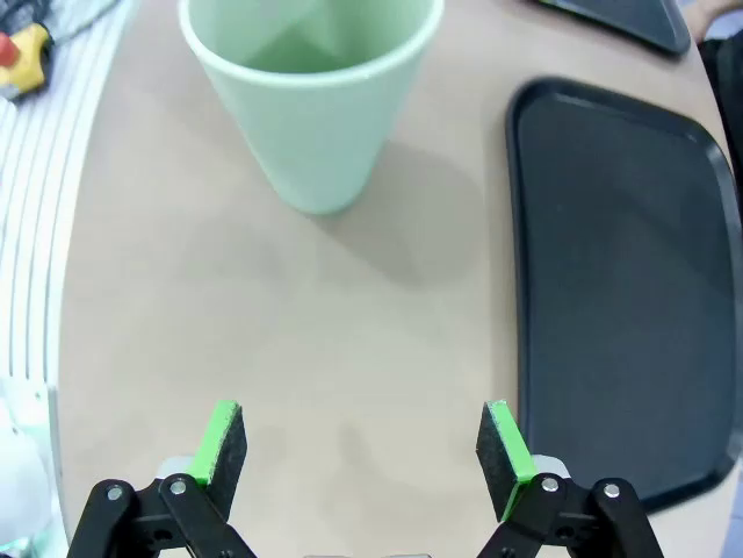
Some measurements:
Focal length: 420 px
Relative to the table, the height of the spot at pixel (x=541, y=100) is 0.0 inches.
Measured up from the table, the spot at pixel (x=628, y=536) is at 7.6 inches.
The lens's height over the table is 10.2 inches.
